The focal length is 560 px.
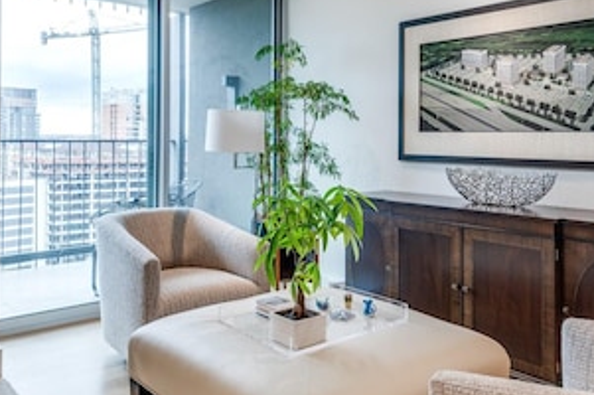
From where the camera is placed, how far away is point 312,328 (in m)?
2.08

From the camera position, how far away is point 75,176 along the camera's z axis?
3761mm

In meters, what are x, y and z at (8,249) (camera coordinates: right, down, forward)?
(-1.85, 0.32, 3.63)

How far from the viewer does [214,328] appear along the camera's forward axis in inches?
87.6

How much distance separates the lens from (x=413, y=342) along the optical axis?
6.84 feet

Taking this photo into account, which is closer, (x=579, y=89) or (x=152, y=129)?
(x=579, y=89)

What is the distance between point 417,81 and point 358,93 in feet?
1.95

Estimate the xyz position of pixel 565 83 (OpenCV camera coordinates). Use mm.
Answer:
(1392, -600, 2917)

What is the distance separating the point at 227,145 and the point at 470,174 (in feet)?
4.76

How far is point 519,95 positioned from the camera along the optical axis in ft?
10.2

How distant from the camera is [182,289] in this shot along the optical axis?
9.33ft

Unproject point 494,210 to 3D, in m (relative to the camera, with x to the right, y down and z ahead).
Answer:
(0.97, 0.05, 2.84)

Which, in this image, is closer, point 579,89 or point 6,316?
point 579,89

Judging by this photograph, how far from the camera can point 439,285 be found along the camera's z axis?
3025 millimetres

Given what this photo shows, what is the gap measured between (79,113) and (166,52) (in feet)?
2.33

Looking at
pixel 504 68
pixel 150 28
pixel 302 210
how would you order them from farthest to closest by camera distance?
pixel 150 28 > pixel 504 68 > pixel 302 210

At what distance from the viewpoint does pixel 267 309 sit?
2322 mm

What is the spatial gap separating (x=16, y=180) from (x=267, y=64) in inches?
82.6

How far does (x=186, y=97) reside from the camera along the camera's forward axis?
407cm

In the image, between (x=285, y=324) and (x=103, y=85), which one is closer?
(x=285, y=324)

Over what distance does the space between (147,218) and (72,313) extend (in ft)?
3.09

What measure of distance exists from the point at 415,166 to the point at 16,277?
268cm

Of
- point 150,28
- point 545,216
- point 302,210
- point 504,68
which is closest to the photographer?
point 302,210
